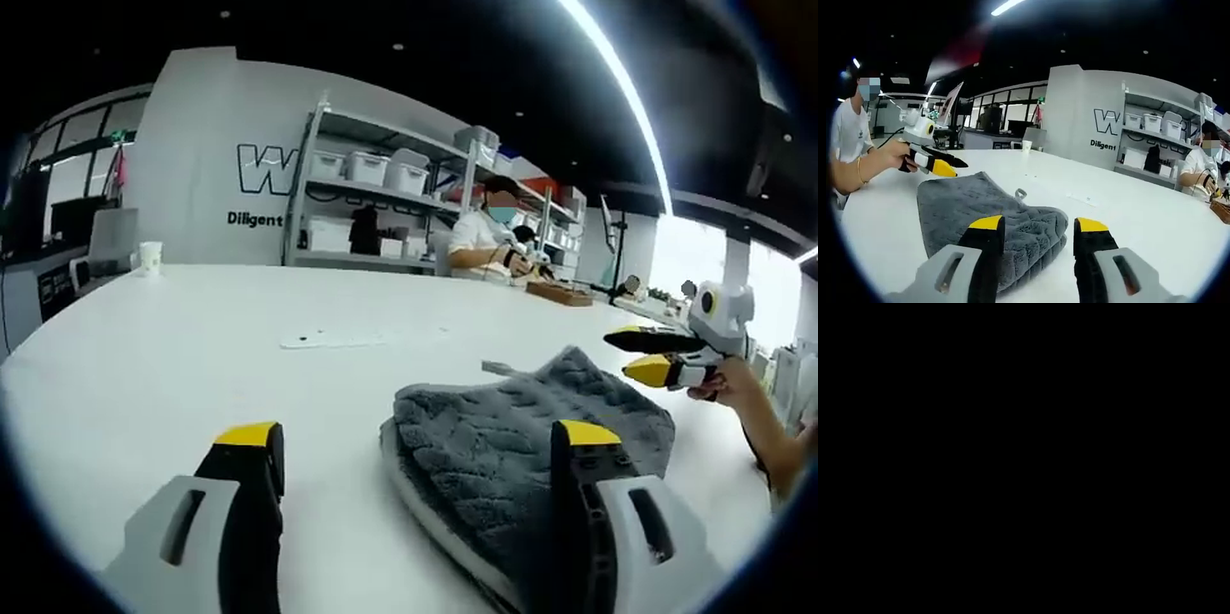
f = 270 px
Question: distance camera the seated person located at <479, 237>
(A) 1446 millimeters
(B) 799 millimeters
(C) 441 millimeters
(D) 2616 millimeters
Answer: A

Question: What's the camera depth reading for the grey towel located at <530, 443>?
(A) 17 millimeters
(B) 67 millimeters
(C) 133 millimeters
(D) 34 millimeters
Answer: C

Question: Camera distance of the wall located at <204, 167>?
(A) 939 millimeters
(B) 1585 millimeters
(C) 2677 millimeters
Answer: B

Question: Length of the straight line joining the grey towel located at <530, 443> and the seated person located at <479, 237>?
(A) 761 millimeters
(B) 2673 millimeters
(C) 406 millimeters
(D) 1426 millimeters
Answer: D

